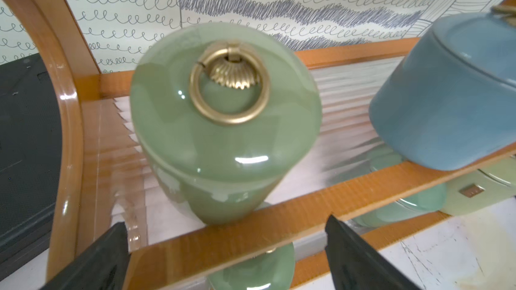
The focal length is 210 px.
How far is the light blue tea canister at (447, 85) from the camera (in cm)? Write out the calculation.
True size ≈ 9.6 cm
Opposite edges: (447, 16), (447, 170)
Apparent size = 170 - 16 = 154 px
Depth = focal length * true size / apparent size = 210 * 9.6 / 154 = 13.1 cm
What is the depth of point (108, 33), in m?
0.334
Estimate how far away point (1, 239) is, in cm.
17.9
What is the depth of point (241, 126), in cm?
6.0
